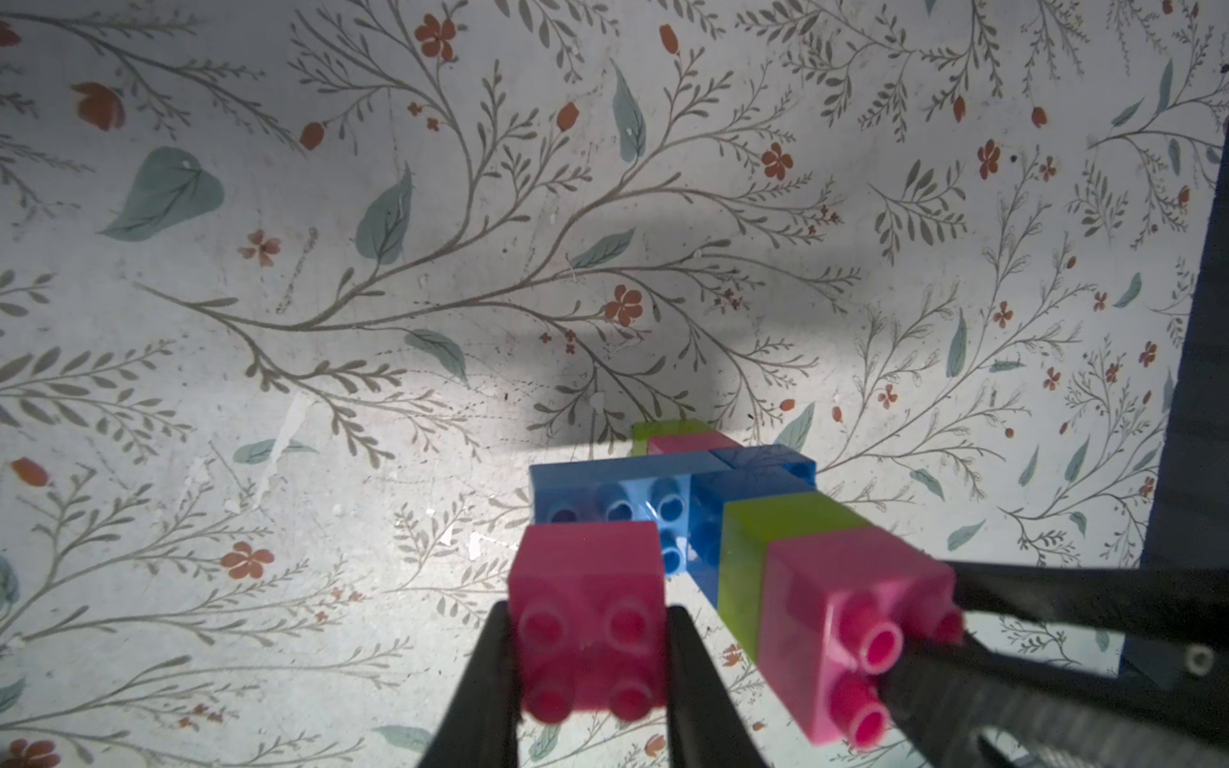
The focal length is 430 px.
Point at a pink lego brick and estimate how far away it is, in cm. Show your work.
Pixel: (586, 577)
Opposite edges: (512, 625), (665, 620)
Size in pixels = √((665 − 512)² + (625 − 620)²) = 153 px
Physical size ≈ 3.0 cm
Depth = focal length × physical size / size in pixels = 430 × 3.0 / 153 = 8.4 cm
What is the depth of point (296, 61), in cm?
13.5
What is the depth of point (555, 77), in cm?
15.7
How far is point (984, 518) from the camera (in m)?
0.269
